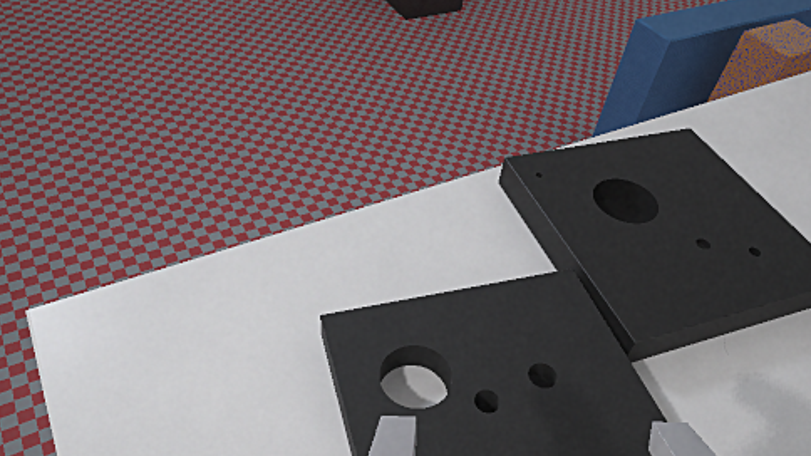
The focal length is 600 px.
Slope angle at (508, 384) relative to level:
0°
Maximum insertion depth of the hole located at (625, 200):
2 centimeters
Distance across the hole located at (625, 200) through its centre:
4 centimeters
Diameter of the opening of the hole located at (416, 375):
3 centimeters
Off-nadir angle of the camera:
46°
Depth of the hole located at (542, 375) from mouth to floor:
1 centimeter
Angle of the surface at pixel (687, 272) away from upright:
90°
